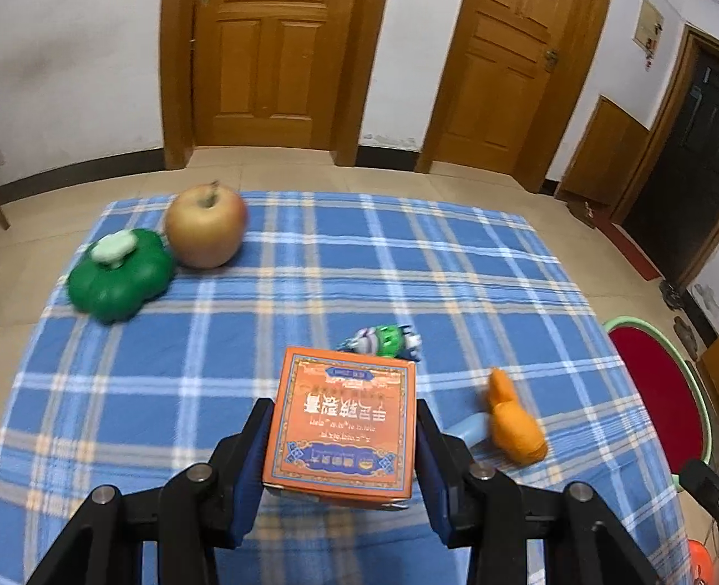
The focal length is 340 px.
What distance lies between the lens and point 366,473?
0.293 ft

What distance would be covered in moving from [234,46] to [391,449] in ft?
6.288

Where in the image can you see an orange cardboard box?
[341,418]

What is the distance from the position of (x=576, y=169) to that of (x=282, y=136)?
2.010 metres

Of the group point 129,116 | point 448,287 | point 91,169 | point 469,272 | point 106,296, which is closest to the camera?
point 106,296

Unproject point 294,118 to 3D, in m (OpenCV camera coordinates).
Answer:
(-0.343, -0.961, 1.682)

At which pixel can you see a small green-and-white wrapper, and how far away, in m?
(385, 341), 0.221 m

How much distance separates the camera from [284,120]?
1679 mm

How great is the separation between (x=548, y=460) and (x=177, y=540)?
0.765 feet

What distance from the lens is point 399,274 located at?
298mm

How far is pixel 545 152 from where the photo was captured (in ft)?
6.273

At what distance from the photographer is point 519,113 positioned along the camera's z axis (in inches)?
73.51

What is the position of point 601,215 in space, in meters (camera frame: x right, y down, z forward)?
(1.988, -0.668, 2.239)

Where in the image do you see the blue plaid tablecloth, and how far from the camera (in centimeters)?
(294,296), 25.7 centimeters

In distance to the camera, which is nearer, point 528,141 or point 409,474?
point 409,474

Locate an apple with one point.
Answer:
(208, 224)

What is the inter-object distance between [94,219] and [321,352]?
1.578 meters

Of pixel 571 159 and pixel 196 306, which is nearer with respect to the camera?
pixel 196 306

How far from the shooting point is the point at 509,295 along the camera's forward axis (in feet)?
1.014

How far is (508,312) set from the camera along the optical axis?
29.2 centimetres

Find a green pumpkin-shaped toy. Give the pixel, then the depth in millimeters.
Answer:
(122, 274), 209 millimeters

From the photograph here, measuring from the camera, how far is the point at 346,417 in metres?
0.099
